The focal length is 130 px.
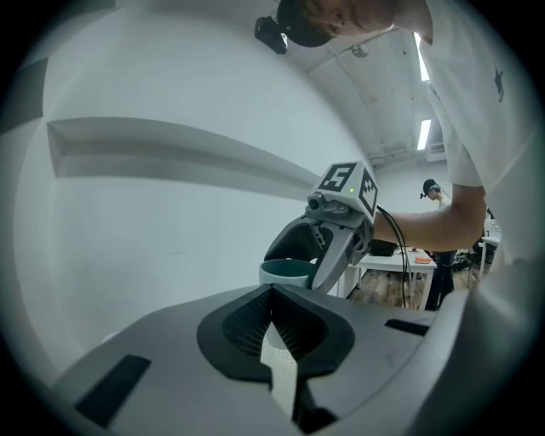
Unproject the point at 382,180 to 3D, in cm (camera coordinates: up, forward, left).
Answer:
(105.9, 291.9, -310.2)

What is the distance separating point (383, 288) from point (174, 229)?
111.38 inches

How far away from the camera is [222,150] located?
1.579ft

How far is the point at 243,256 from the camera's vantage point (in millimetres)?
597

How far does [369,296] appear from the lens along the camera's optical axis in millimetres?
1504

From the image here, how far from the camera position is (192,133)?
0.355 meters

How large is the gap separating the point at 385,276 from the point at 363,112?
3.162m

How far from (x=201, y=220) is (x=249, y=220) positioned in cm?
22.8

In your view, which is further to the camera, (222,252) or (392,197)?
(392,197)

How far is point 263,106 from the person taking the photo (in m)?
0.527

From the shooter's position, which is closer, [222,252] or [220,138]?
[220,138]

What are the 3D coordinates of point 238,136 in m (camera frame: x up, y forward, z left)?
(0.314, 0.436, 0.136)

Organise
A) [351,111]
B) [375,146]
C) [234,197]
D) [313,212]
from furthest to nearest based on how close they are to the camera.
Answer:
[375,146] → [351,111] → [234,197] → [313,212]

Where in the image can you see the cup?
(285, 271)

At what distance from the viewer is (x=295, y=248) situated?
22.7 centimetres

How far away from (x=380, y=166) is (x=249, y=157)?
4155 mm

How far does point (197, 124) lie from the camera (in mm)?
339

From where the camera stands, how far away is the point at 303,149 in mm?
704
